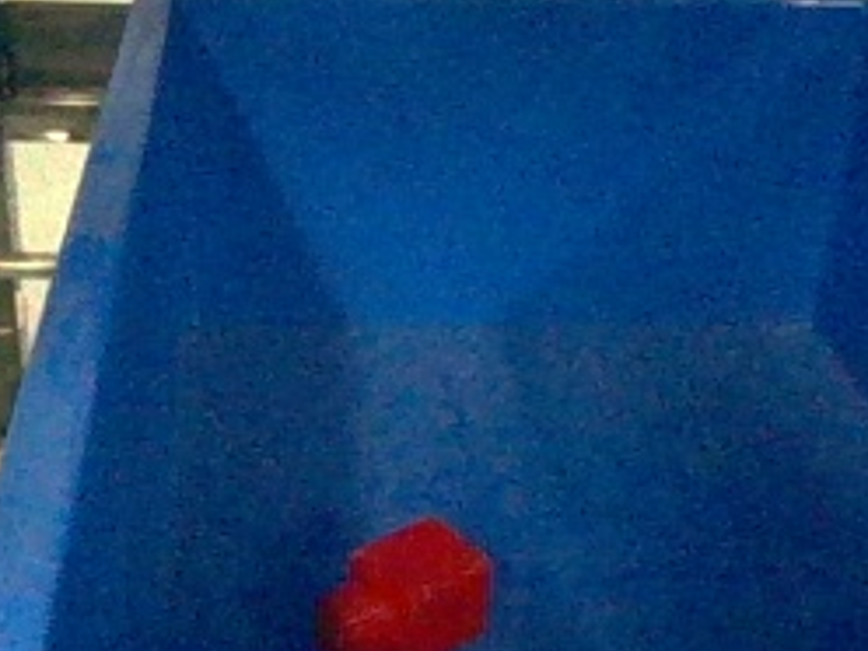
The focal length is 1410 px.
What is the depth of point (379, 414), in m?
0.617
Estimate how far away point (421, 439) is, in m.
0.601
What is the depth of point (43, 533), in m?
0.266
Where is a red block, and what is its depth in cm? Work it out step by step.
Pixel: (411, 589)
Endpoints: (322, 646), (489, 557)
Apparent size = √((489 − 322)² + (646 − 557)²) = 189 px
Physical size ≈ 6.3 cm
Depth = focal length × physical size ÷ apparent size = 1410 × 6.3 ÷ 189 = 47.0 cm
